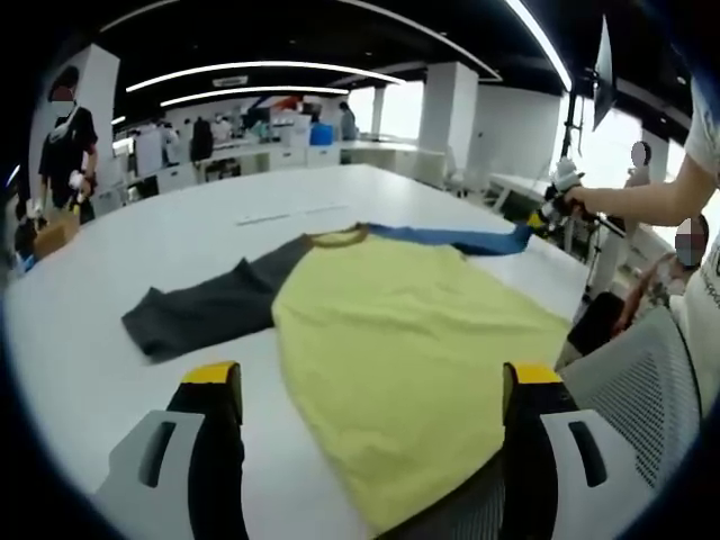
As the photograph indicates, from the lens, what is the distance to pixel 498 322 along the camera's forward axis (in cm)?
28.2

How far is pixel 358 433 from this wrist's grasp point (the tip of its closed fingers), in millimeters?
94

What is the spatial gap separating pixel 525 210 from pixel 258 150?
2.819m

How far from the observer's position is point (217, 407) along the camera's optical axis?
0.062 meters

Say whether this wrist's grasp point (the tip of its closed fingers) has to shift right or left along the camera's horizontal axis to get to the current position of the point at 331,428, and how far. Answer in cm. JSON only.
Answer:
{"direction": "left", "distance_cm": 2.9}

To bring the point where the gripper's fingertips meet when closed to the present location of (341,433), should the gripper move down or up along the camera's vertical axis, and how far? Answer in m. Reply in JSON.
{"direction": "down", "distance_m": 0.086}

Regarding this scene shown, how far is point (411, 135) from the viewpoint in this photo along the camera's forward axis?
15.030ft

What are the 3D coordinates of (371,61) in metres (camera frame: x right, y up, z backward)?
(0.050, 4.236, -3.574)

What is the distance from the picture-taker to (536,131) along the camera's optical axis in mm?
2941

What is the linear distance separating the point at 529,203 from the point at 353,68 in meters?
4.492

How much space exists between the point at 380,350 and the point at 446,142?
4.146m

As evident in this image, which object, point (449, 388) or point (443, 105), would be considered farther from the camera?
point (443, 105)

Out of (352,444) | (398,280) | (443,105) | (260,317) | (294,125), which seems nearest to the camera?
(352,444)

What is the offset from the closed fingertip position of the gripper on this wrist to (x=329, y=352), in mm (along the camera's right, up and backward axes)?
(-39, -37, -107)

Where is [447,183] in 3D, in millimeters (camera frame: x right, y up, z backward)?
(1194, 1269, -3384)

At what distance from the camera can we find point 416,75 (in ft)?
12.647

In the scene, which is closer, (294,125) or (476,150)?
(294,125)

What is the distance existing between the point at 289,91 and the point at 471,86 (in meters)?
4.321

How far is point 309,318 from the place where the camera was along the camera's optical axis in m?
0.266

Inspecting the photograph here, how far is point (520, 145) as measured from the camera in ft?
10.747

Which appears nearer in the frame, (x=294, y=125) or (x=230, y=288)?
(x=230, y=288)

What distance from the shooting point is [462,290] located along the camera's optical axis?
1.111 ft

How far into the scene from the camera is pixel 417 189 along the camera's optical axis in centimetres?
84.6

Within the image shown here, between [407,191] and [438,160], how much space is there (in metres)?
2.826

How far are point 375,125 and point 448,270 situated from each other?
6.079 m

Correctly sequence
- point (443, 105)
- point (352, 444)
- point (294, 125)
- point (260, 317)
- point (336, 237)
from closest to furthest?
point (352, 444) → point (260, 317) → point (336, 237) → point (294, 125) → point (443, 105)

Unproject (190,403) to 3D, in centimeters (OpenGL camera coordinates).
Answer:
(-6.8, -5.2, -6.1)
